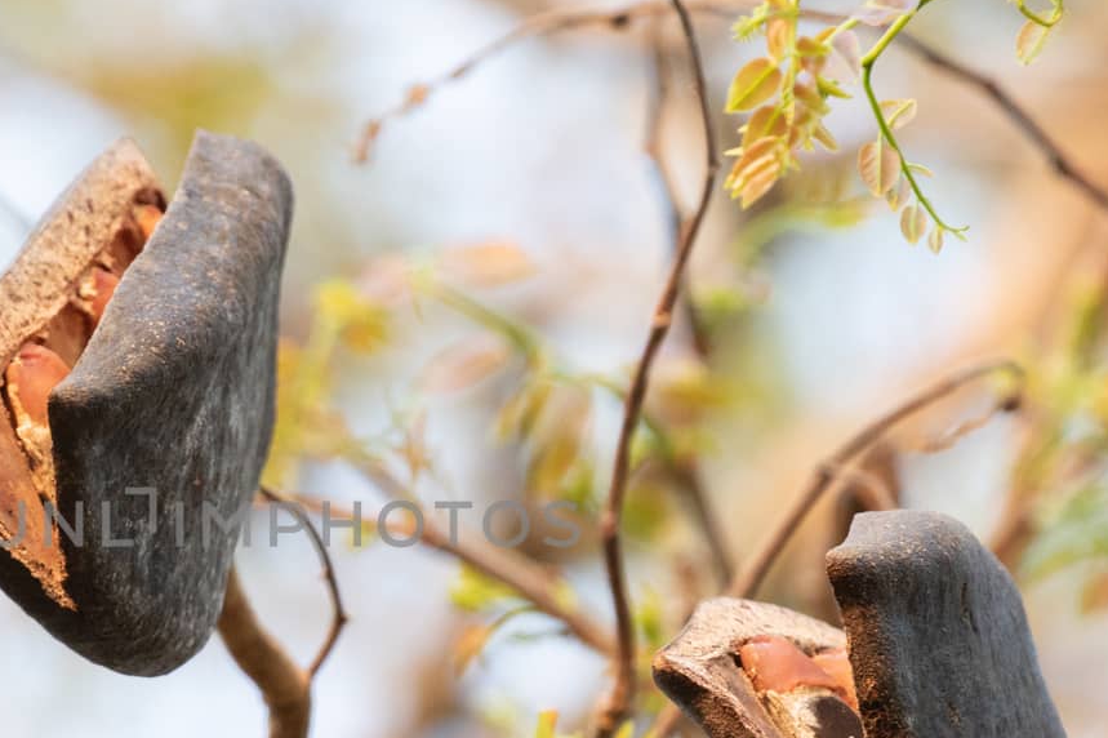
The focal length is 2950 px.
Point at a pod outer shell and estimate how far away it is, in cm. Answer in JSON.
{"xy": [143, 417], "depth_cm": 62.7}
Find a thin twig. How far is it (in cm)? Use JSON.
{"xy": [671, 284], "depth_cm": 80.4}
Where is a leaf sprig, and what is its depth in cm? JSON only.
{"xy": [890, 8], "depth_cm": 64.4}
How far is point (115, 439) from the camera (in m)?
0.621
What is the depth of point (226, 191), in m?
0.692
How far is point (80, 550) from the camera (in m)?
0.630
